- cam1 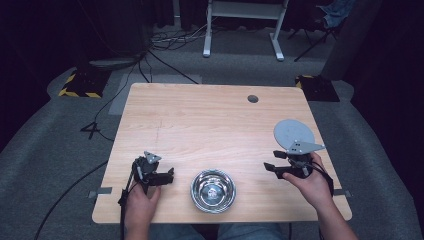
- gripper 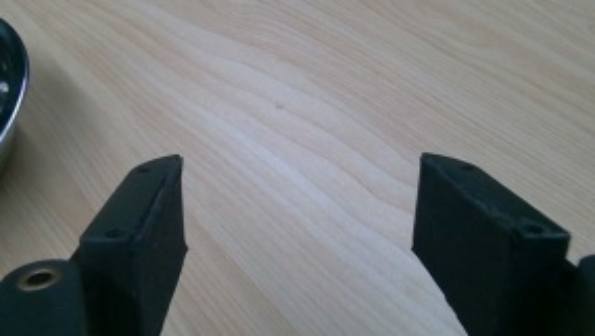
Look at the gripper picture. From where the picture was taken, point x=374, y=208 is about 21.2cm away.
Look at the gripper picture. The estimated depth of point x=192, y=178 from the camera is 21.4cm.
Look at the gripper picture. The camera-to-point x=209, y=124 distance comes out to 23.2cm.
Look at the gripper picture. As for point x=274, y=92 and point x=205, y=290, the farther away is point x=274, y=92.
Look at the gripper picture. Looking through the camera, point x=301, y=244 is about 20.0cm away.
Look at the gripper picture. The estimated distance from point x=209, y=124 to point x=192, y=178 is 3.3cm.
